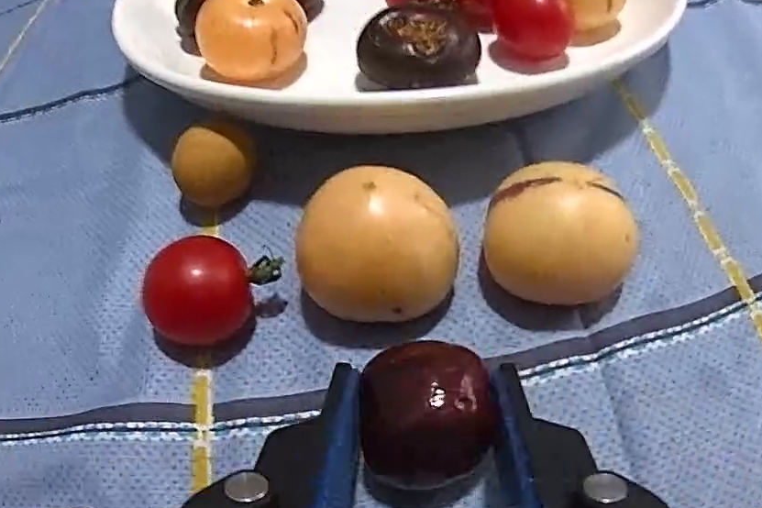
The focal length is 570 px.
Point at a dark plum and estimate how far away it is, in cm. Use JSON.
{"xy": [429, 412], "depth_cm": 10.8}
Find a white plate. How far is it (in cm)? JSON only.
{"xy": [652, 43], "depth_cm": 16.6}
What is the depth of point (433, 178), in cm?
18.1
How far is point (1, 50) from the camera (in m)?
0.271
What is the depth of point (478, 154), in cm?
18.6
